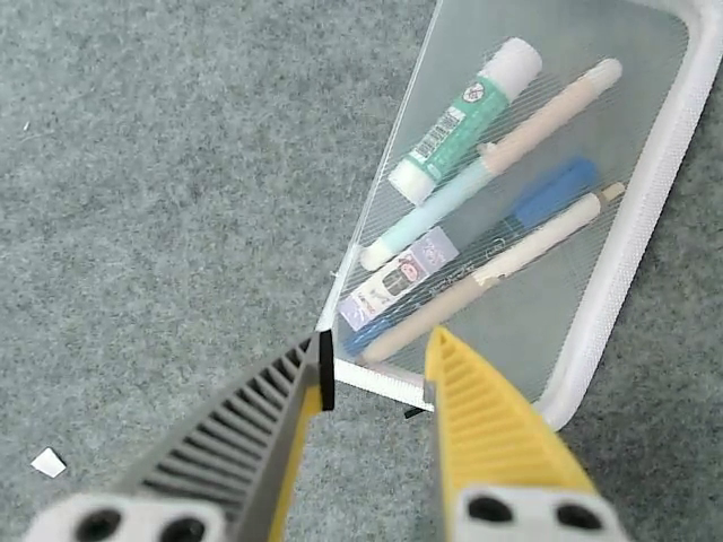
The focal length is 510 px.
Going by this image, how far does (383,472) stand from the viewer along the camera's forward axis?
259 mm

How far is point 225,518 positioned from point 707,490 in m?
0.269

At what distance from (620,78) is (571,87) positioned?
0.023 meters

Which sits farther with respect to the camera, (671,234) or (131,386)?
(131,386)

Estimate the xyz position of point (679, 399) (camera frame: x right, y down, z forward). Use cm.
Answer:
(15.6, 6.3, 24.4)

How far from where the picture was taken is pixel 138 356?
0.867ft

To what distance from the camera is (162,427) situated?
0.267m

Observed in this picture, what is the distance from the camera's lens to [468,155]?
231 millimetres

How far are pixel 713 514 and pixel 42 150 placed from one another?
0.377 metres

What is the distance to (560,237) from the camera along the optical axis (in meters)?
0.239

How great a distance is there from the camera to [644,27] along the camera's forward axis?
0.758 feet

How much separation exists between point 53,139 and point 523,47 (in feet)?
0.744

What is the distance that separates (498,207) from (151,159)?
0.170 meters

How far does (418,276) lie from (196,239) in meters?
0.111

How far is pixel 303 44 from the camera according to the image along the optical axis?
24.5 cm

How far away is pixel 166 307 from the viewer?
0.261 meters

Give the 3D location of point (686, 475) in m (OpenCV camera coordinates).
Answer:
(0.162, 0.101, 0.247)

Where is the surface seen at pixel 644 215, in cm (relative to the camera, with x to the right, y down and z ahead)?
(13.1, -2.2, 22.9)

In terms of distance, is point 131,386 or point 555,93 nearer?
point 555,93

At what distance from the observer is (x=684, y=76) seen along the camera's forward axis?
0.750 feet
